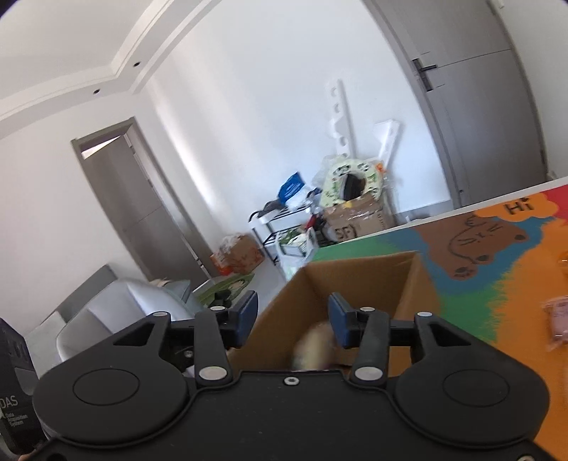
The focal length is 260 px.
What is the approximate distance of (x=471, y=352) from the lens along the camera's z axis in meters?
0.06

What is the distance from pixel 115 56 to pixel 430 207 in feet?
10.14

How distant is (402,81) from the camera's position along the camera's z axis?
138.9cm

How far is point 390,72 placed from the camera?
1387 mm

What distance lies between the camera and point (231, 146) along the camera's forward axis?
7.158 feet

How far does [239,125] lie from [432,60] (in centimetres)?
156.1

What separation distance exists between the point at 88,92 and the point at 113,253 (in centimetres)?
160.8

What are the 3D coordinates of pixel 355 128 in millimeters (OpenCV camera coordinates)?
(432, -730, 1685)

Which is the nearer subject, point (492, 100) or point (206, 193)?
point (492, 100)

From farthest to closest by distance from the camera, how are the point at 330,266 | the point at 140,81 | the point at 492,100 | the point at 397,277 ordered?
1. the point at 140,81
2. the point at 492,100
3. the point at 330,266
4. the point at 397,277

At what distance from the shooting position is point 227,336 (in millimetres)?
92

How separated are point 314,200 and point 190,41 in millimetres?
1802

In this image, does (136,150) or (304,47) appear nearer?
(304,47)

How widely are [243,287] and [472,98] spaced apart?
2.32m

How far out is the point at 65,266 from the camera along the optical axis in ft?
5.06

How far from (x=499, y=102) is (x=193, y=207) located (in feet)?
9.36

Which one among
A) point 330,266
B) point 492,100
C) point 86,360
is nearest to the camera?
point 86,360

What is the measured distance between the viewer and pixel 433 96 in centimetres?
135.7

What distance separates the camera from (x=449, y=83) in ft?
4.14

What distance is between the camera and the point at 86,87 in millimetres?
1616

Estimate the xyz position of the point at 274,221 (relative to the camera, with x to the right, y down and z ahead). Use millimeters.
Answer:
(-156, -118, 2325)

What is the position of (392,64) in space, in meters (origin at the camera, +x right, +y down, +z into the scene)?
(0.643, -1.088, 1.352)

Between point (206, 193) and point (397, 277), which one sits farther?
point (206, 193)
